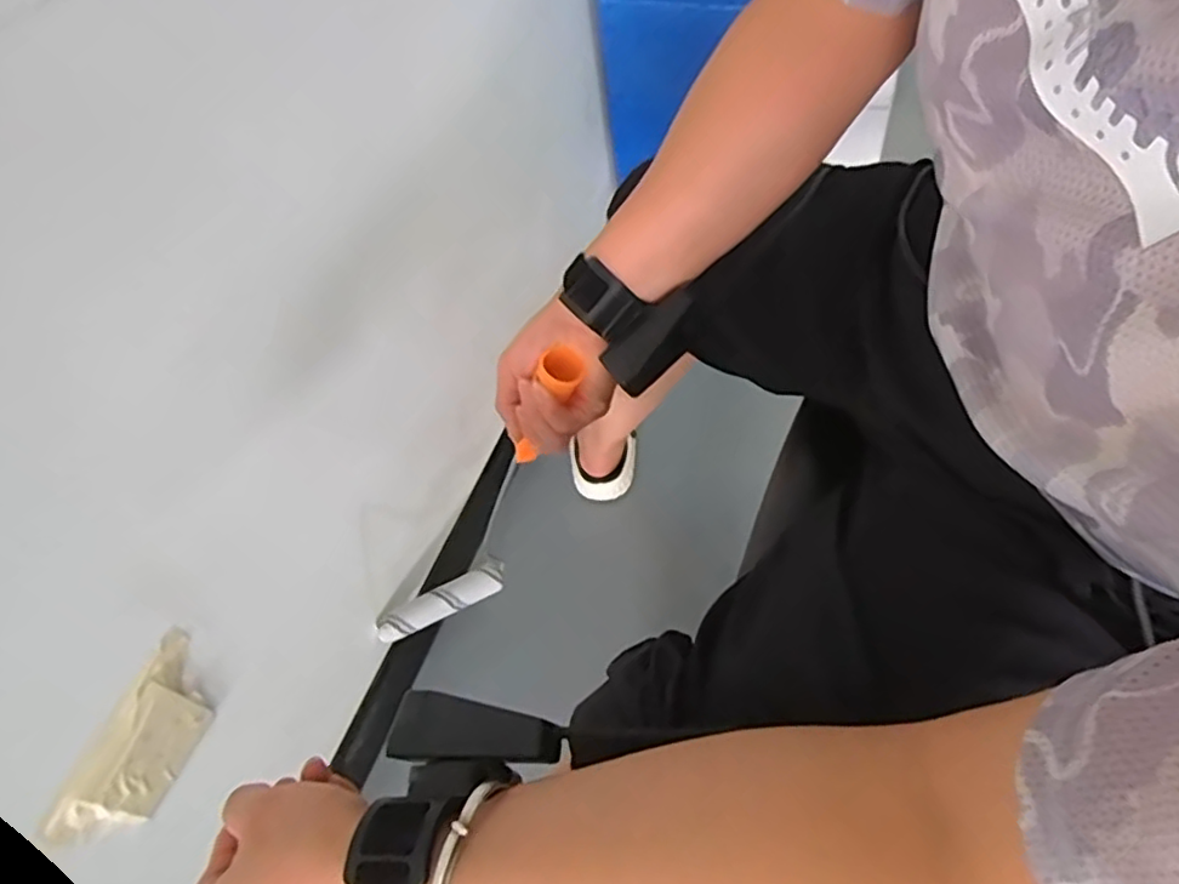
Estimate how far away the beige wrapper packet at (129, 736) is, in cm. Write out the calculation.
Endpoints: (185, 631), (41, 848)
Physical size ≈ 20.0 cm
Apparent size = √((185 − 41)² + (848 − 631)²) = 260 px
Focal length ≈ 710 px
Depth = focal length × physical size ÷ apparent size = 710 × 20.0 ÷ 260 = 54.6 cm
